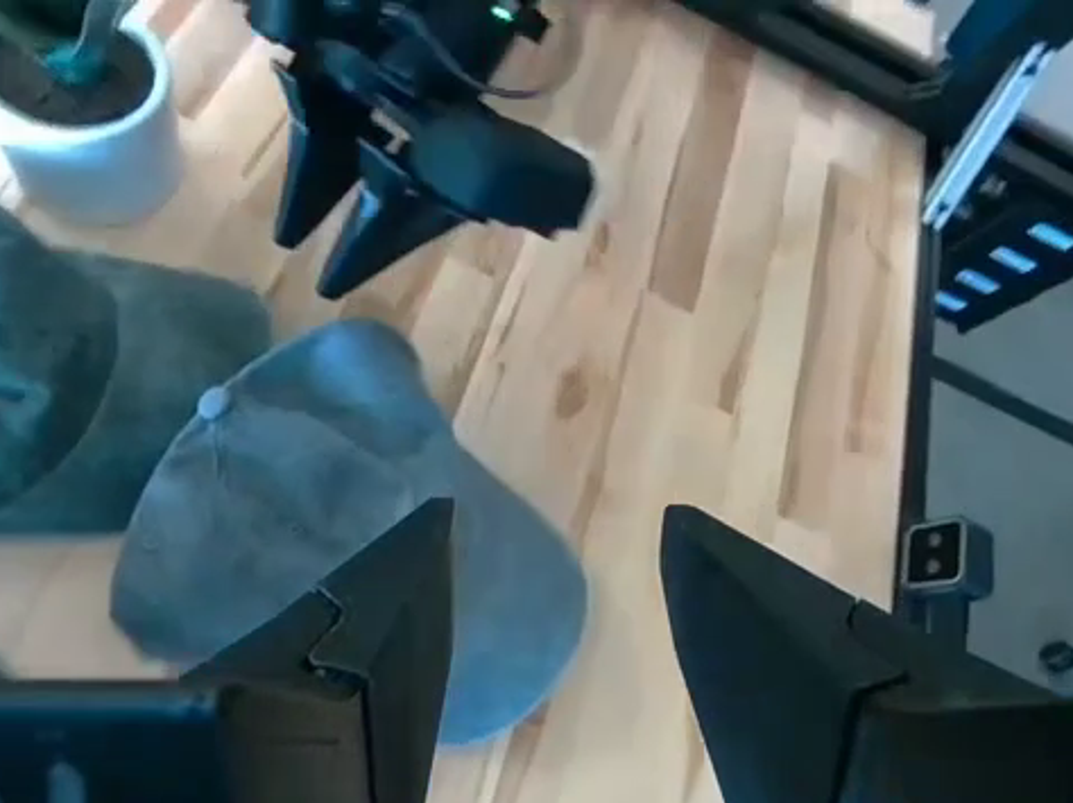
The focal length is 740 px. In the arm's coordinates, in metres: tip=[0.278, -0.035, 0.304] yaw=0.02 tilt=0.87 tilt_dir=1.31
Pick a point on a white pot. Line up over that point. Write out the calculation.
White pot: pixel (100, 170)
Where the gripper would land: (339, 714)
Offset right in the image ≈ -0.161 m
Offset up in the image ≈ 0.257 m
Image right, in the arm's axes = (cos(yaw), sin(yaw)) = (cos(0.02), sin(0.02)) = (1.000, 0.020)
Image up, in the arm's axes = (-sin(yaw), cos(yaw)) = (-0.020, 1.000)
Move = offset right × image right + offset up × image up = -0.161 × (1.000, 0.020) + 0.257 × (-0.020, 1.000) = (-0.166, 0.254) m
Goal = tip + move = (0.278, -0.035) + (-0.166, 0.254) = (0.112, 0.219) m
Distance to move = √((-0.166)² + 0.254²) = 0.303 m
Lined up before the move (within 0.02 m)? 0.303 ≥ 0.02, so no
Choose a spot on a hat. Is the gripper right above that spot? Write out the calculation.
Hat: pixel (315, 449)
Where the gripper would land: (339, 714)
Offset right in the image ≈ -0.031 m
Offset up in the image ≈ 0.117 m
Image right, in the arm's axes = (cos(yaw), sin(yaw)) = (cos(0.02), sin(0.02)) = (1.000, 0.020)
Image up, in the arm's axes = (-sin(yaw), cos(yaw)) = (-0.020, 1.000)
Move = offset right × image right + offset up × image up = -0.031 × (1.000, 0.020) + 0.117 × (-0.020, 1.000) = (-0.033, 0.116) m
Goal = tip + move = (0.278, -0.035) + (-0.033, 0.116) = (0.245, 0.081) m
Distance to move = √((-0.033)² + 0.116²) = 0.121 m
Lined up (within 0.02 m)? 0.121 ≥ 0.02, so no
